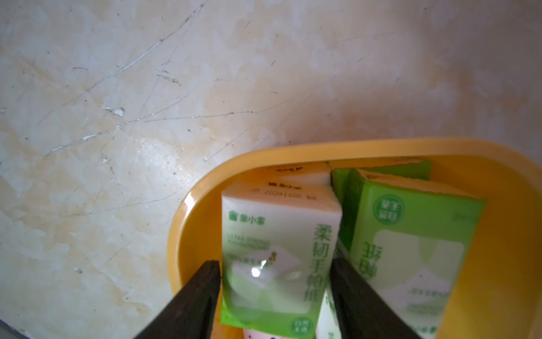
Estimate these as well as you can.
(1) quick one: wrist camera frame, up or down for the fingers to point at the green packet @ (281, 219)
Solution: Up
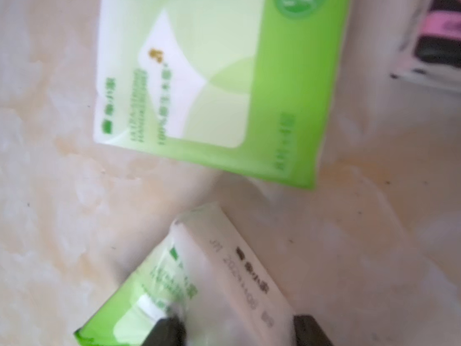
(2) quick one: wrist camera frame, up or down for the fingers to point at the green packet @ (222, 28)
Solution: Up
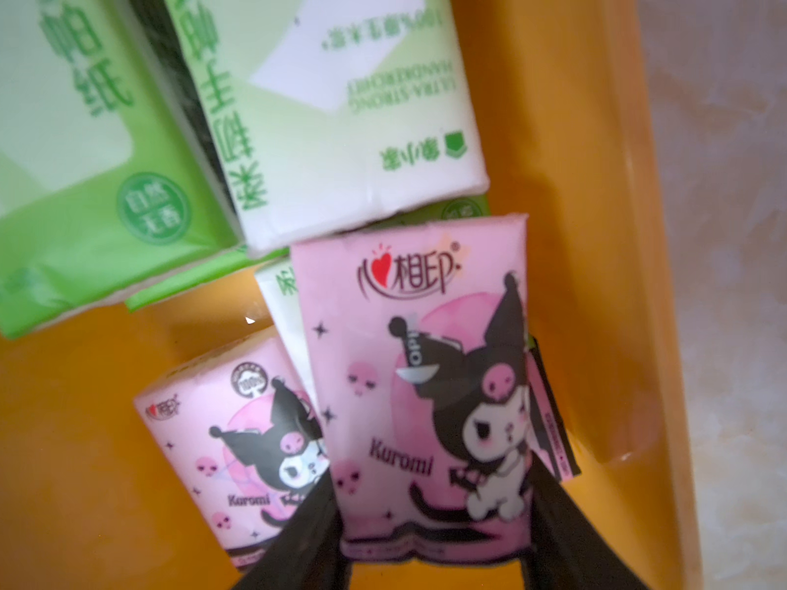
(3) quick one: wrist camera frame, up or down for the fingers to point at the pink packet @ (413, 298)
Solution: Up
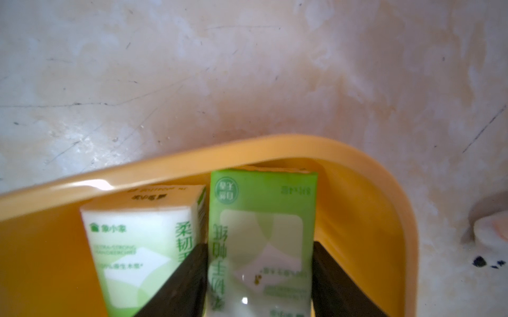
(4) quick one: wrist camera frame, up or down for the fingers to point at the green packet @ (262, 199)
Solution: Up
